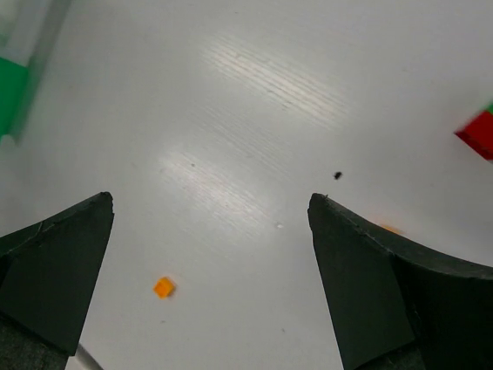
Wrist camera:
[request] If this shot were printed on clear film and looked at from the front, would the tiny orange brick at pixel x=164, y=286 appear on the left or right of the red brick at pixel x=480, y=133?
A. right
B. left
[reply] B.
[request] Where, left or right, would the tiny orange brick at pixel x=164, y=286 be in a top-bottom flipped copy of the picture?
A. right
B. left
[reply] B.
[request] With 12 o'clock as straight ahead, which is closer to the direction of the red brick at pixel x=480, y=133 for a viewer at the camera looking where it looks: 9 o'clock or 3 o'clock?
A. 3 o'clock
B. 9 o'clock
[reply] A.
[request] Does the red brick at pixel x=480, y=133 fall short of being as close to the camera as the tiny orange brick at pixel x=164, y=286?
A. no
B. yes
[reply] A.
